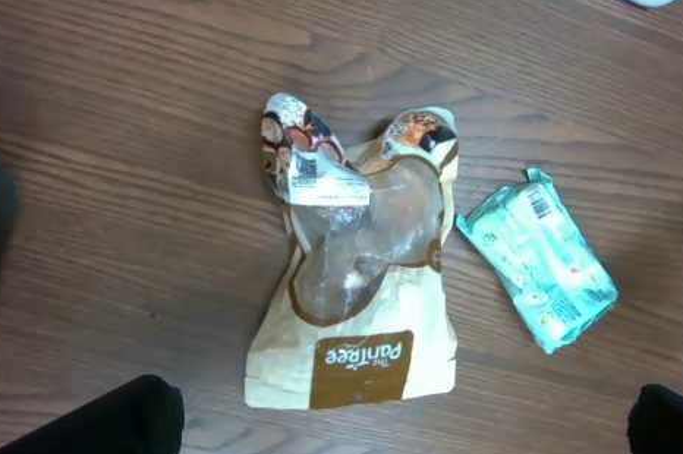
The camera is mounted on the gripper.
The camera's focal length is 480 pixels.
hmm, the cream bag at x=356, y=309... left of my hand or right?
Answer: left
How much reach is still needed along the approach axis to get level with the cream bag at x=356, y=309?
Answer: ~191 mm
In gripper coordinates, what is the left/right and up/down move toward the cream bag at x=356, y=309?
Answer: 30 mm to the left, then 110 mm down
